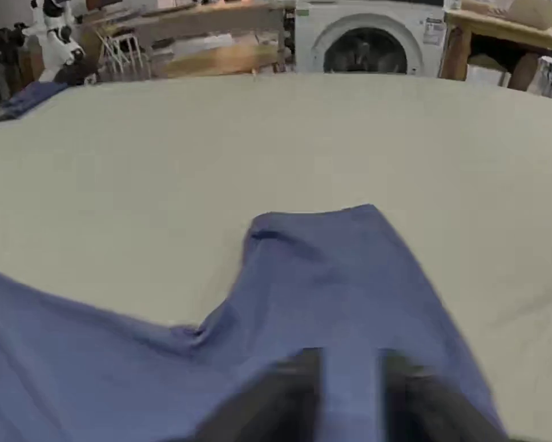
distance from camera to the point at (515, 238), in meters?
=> ~0.283 m
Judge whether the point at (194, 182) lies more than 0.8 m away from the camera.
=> No
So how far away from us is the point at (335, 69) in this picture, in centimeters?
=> ~123.9 cm
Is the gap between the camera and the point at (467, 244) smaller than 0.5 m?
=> Yes
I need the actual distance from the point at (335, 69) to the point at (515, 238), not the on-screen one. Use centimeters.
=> ~115.8 cm
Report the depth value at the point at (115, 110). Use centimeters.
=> ~71.2 cm
